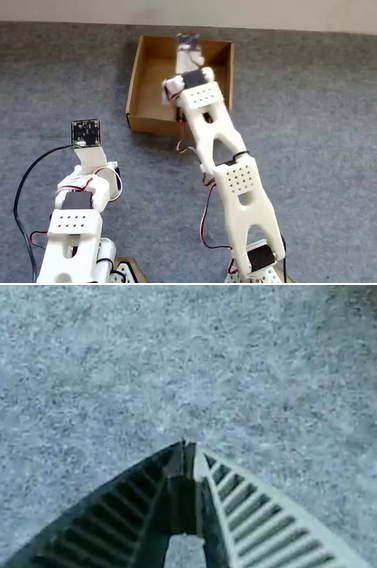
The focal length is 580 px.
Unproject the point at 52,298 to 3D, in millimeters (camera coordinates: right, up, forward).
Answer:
(-37, 35, 155)

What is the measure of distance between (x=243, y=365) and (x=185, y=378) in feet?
0.053

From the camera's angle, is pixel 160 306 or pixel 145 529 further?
pixel 160 306

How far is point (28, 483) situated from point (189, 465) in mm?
51

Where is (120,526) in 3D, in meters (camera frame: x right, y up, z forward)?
(-0.012, -0.017, 0.103)

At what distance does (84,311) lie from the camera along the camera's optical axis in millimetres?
155

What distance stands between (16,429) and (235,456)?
0.189 ft

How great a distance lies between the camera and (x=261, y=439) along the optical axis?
15.2 centimetres

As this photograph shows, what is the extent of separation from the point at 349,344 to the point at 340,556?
7.8cm

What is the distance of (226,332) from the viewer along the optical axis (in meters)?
0.155

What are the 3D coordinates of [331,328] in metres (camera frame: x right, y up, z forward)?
(0.039, 0.026, 0.155)

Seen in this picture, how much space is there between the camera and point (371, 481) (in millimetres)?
151

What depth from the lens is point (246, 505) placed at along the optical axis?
10.5 centimetres

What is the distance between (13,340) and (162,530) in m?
0.072

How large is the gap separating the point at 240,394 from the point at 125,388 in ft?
0.100

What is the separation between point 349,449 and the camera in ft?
0.498

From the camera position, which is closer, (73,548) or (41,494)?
(73,548)

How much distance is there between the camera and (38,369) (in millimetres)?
154

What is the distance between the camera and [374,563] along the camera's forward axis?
0.149m

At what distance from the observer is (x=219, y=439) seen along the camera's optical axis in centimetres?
15.2

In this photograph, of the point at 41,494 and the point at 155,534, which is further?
the point at 41,494
